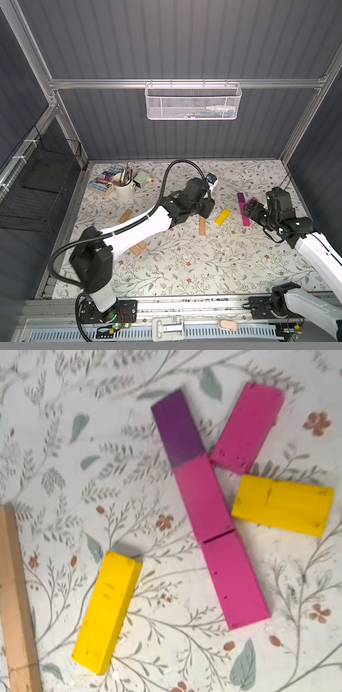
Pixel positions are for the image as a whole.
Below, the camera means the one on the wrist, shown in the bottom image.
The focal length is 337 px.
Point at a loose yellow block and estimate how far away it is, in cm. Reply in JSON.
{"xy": [106, 611], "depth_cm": 27.6}
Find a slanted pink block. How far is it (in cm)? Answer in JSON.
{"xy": [247, 426], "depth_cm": 24.8}
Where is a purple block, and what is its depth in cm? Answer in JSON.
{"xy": [176, 426], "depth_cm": 27.3}
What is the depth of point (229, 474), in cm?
26.3
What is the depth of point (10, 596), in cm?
32.3
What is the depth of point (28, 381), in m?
0.377
